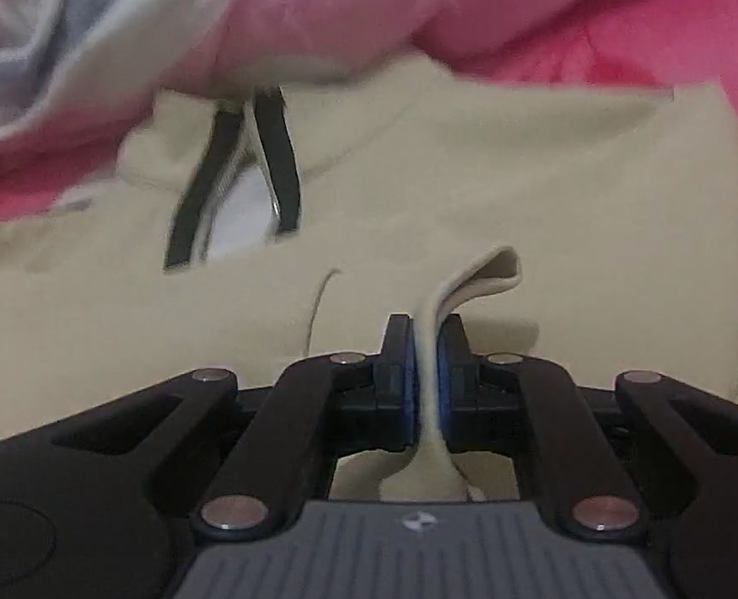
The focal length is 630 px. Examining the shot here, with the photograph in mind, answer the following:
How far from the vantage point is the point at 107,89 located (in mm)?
358

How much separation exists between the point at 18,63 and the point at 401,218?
298 mm

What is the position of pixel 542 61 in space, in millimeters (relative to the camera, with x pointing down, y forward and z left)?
(-138, 339, -101)

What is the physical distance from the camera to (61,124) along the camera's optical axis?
39.3cm

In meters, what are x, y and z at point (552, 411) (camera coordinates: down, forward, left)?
(0.016, 0.083, -0.024)

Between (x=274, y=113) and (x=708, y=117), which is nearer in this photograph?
(x=708, y=117)

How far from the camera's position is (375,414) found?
95 mm

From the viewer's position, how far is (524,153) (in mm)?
266

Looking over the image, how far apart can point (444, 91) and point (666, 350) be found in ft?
0.627

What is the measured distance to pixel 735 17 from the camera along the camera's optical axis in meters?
0.314

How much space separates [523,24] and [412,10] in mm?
75

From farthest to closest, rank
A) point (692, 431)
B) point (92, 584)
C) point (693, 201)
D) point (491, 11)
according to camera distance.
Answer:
point (491, 11) > point (693, 201) > point (692, 431) > point (92, 584)

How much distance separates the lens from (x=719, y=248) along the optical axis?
185 mm

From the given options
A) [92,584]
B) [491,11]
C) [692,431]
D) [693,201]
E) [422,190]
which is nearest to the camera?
[92,584]

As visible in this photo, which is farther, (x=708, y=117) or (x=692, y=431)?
(x=708, y=117)

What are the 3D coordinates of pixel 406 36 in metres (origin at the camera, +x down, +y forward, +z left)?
(-0.145, 0.326, -0.019)

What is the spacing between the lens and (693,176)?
21.1cm

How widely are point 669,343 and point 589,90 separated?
0.492ft

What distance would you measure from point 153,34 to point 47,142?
0.163 m

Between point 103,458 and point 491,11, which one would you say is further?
point 491,11

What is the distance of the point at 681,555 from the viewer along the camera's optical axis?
0.052 meters

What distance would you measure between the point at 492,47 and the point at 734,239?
0.215 meters

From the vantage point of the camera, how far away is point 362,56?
1.082 feet
